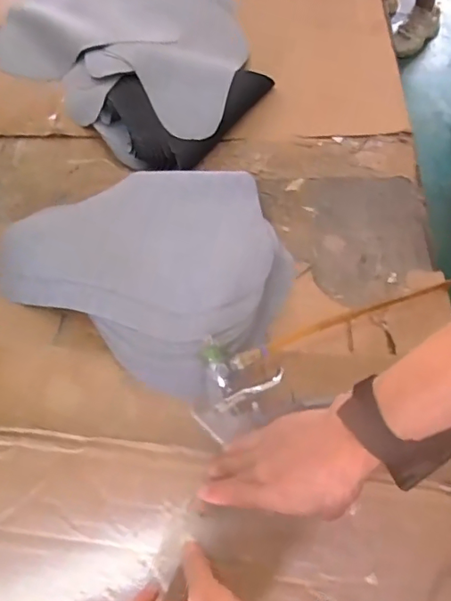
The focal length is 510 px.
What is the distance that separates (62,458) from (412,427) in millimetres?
361

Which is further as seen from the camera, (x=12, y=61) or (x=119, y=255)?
(x=12, y=61)

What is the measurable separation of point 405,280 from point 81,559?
0.486m

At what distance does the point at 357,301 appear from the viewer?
0.646 m

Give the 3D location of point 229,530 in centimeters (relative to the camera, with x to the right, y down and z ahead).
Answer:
(0.4, 22.6, 53.3)

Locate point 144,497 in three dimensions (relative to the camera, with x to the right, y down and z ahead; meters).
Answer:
(-0.082, 0.198, 0.541)

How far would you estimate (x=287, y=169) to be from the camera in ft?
2.477

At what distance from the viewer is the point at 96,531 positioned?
0.530m

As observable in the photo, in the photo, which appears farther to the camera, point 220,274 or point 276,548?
point 220,274

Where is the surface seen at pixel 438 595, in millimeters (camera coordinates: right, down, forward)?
(202, 278, 519)

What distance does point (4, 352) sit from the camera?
0.597 meters

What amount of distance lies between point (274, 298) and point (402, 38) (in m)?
1.758

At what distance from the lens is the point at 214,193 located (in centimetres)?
69.0

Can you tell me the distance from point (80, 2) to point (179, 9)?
0.187 metres

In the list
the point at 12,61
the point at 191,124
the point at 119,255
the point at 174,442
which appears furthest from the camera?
the point at 12,61

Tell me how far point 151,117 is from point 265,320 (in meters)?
0.366

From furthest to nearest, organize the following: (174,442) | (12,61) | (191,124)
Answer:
(12,61), (191,124), (174,442)

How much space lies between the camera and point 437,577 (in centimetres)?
52.0

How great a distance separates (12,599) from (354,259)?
526 mm

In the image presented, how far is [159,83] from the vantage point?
0.764 meters

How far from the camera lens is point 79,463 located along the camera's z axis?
0.555 m

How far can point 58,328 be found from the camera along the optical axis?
24.53 inches

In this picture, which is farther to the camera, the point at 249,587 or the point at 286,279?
the point at 286,279
